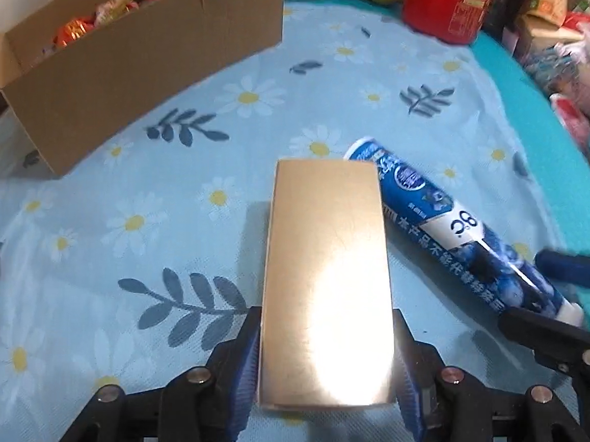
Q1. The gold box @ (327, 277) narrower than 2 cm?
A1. no

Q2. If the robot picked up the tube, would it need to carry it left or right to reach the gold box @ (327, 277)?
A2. left

